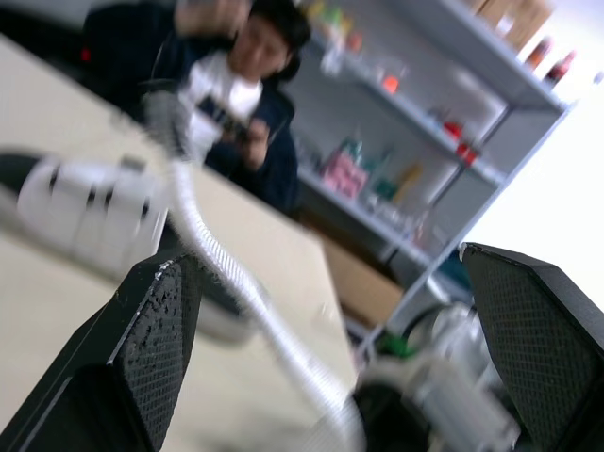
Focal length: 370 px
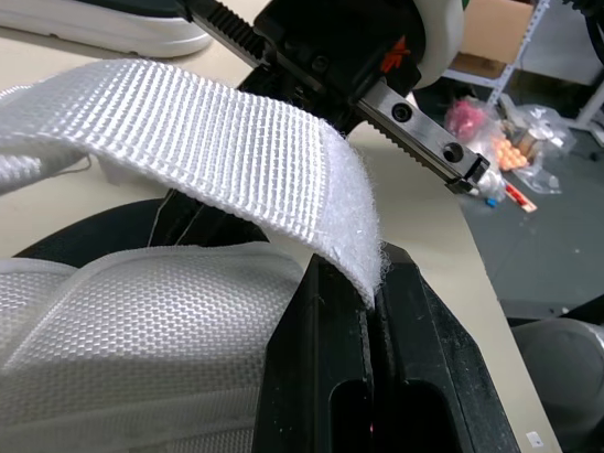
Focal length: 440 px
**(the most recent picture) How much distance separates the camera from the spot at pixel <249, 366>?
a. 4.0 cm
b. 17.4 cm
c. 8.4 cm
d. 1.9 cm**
c

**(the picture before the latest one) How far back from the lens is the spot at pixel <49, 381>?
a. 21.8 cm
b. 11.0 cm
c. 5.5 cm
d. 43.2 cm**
c

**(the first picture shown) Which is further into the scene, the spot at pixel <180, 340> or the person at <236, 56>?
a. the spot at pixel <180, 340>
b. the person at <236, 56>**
b

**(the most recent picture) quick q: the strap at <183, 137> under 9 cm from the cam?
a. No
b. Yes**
b

